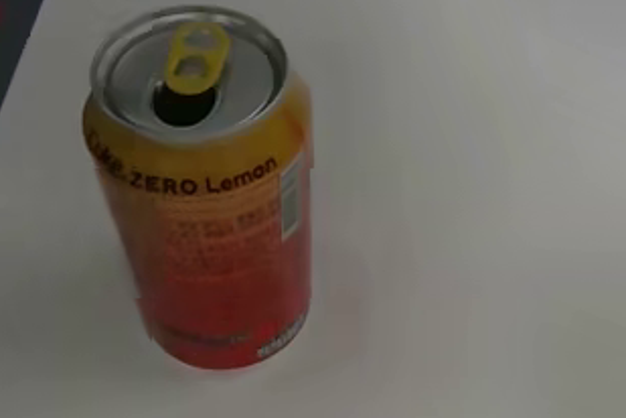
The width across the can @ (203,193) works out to 6.0 cm.
